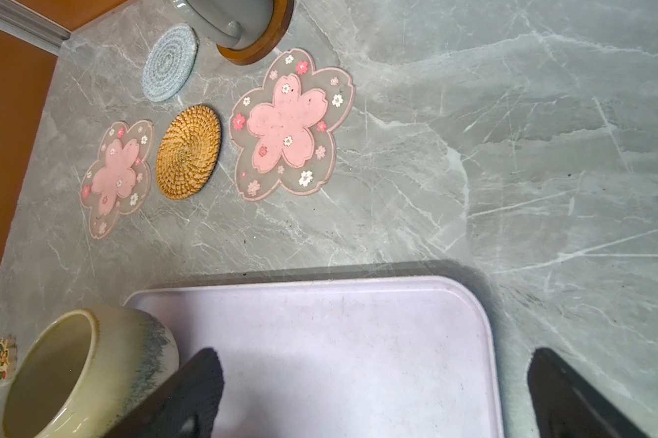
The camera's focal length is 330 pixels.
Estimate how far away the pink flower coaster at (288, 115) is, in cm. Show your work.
True size: about 14.2 cm
Opposite edges: (265, 196), (308, 54)
Size in pixels = sqrt((308 - 265)^2 + (196 - 54)^2) = 148 px
Distance = focal length * true size / size in pixels = 330 * 14.2 / 148 = 31.7 cm
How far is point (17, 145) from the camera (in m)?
0.580
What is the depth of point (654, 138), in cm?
20.3
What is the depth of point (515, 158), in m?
0.235
